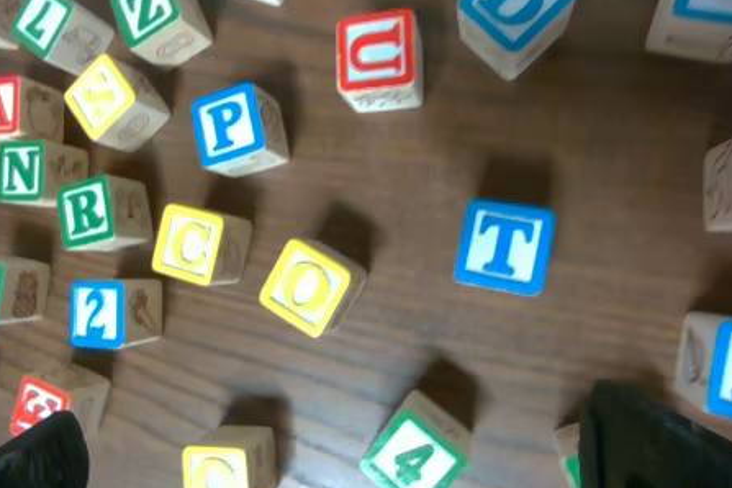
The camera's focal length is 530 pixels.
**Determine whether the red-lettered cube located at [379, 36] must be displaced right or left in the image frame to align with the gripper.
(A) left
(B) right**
(A) left

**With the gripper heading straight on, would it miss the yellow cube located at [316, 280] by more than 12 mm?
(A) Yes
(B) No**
(A) Yes

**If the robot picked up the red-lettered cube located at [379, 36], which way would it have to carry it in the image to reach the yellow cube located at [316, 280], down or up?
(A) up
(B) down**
(B) down

